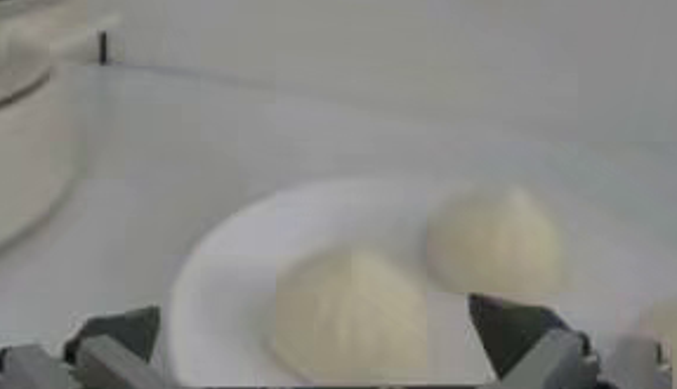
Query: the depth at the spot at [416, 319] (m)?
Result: 0.381 m
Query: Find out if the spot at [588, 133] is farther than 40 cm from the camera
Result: yep
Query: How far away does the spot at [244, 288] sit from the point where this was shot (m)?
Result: 0.409 m
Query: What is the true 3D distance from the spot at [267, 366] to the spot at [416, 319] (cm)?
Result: 7.4 cm
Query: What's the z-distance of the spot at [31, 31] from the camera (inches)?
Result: 14.5 in
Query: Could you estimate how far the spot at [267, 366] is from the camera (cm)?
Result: 36.7 cm
